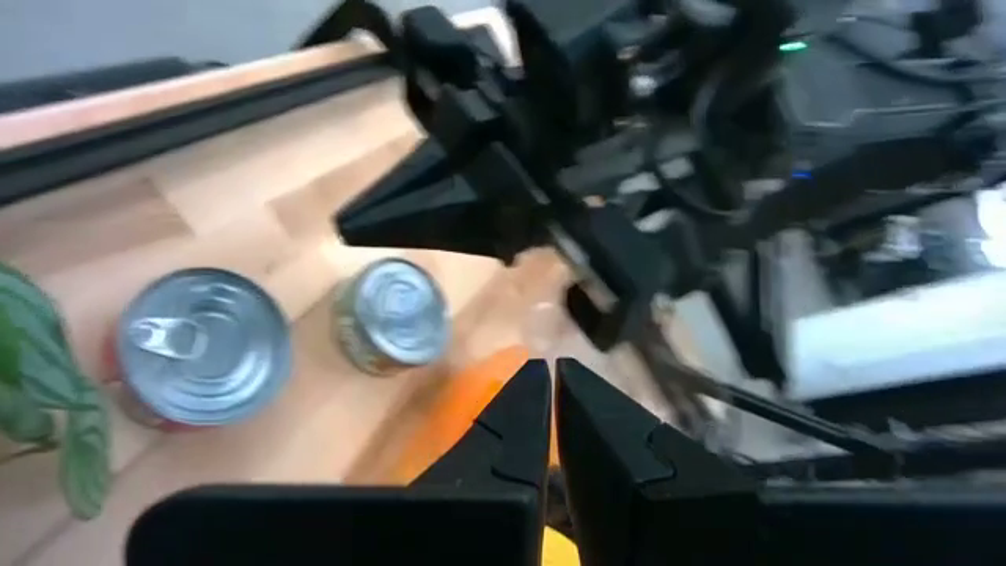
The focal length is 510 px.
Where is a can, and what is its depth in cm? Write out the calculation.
Position in the image: (389, 305)
Edge pixels: (333, 331), (444, 301)
Size in pixels = √((444 - 333)² + (331 - 301)²) = 115 px
Real size ≈ 8.5 cm
Depth = focal length · real size / size in pixels = 510 · 8.5 / 115 = 37.7 cm
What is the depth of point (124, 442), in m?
0.246
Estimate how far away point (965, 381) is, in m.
3.809
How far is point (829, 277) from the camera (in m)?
4.566
